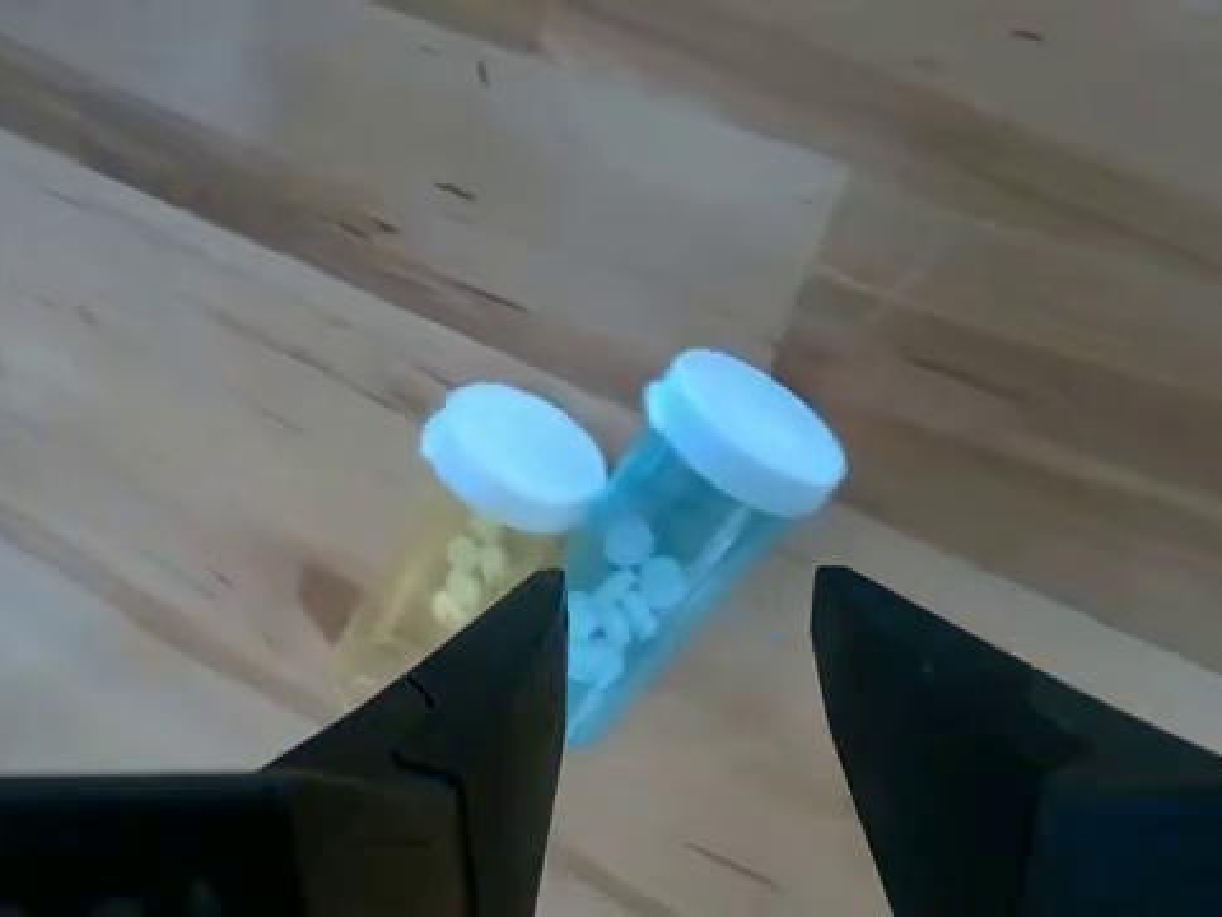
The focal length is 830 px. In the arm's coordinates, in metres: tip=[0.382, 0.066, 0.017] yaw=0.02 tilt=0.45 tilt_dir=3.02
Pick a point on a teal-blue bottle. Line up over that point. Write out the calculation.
Teal-blue bottle: at (670, 551)
Spot straight below the gripper: (741, 556)
Offset right in the image ~ -0.010 m
Offset up in the image ~ 0.000 m
Image right, in the arm's axes = (cos(yaw), sin(yaw)) = (cos(0.02), sin(0.02)) = (1.000, 0.020)
Image up, in the arm's axes = (-sin(yaw), cos(yaw)) = (-0.020, 1.000)
Move = offset right * image right + offset up * image up = -0.010 * (1.000, 0.020) + 0.000 * (-0.020, 1.000) = (-0.010, 0.000) m
Goal = tip + move = (0.382, 0.066) + (-0.010, 0.000) = (0.372, 0.066) m
Length of the move = sqrt((-0.010)**2 + 0.000**2) = 0.010 m
Lined up before the move (within 0.02 m)? 0.010 < 0.02, so yes
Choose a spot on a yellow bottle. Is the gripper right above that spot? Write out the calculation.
Yellow bottle: at (462, 551)
Spot straight below the gripper: (741, 556)
Offset right in the image ~ -0.052 m
Offset up in the image ~ -0.009 m
Image right, in the arm's axes = (cos(yaw), sin(yaw)) = (cos(0.02), sin(0.02)) = (1.000, 0.020)
Image up, in the arm's axes = (-sin(yaw), cos(yaw)) = (-0.020, 1.000)
Move = offset right * image right + offset up * image up = -0.052 * (1.000, 0.020) + (-0.009) * (-0.020, 1.000) = (-0.052, -0.010) m
Goal = tip + move = (0.382, 0.066) + (-0.052, -0.010) = (0.330, 0.056) m
Length of the move = sqrt((-0.052)**2 + (-0.010)**2) = 0.053 m
Lined up (within 0.02 m)? 0.053 >= 0.02, so no
